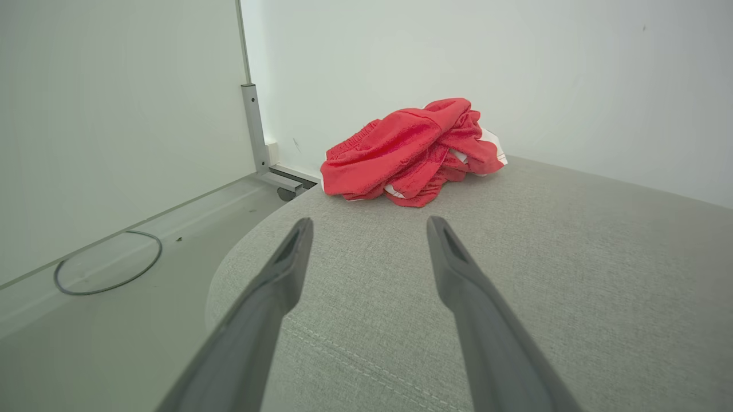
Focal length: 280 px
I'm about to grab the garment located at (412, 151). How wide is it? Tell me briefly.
12.2 cm, roughly.
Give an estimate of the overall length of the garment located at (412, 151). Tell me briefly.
Roughly 21.9 cm at its longest.
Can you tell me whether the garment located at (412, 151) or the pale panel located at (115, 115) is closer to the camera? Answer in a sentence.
The garment is closest.
